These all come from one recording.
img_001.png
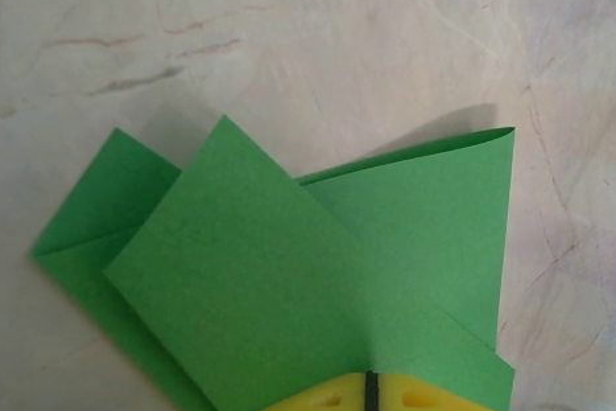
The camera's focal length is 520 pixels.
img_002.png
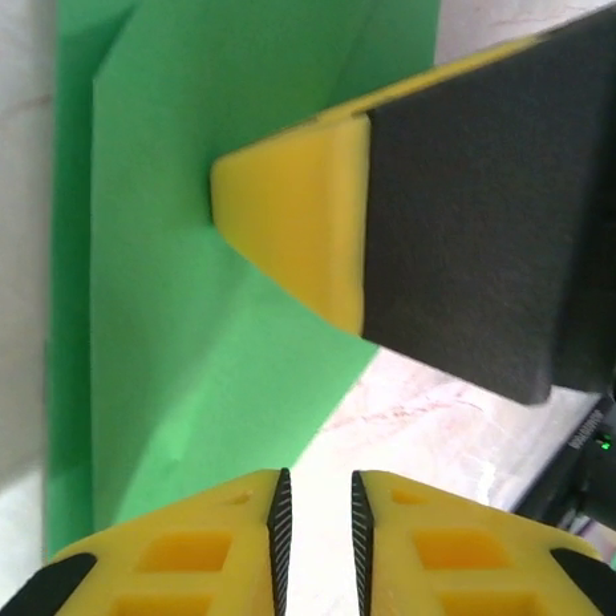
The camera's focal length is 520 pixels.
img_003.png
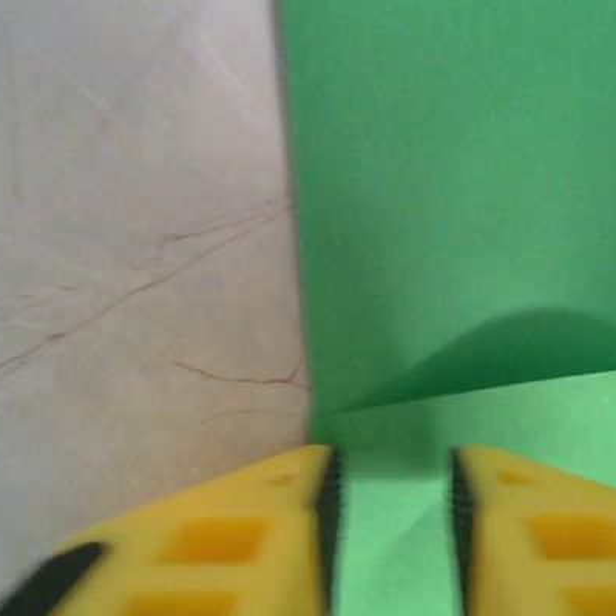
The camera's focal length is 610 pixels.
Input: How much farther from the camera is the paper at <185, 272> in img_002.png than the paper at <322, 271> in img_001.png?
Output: 2.9 centimetres
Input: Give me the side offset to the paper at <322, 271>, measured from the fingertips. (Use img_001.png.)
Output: left: 0.7 centimetres
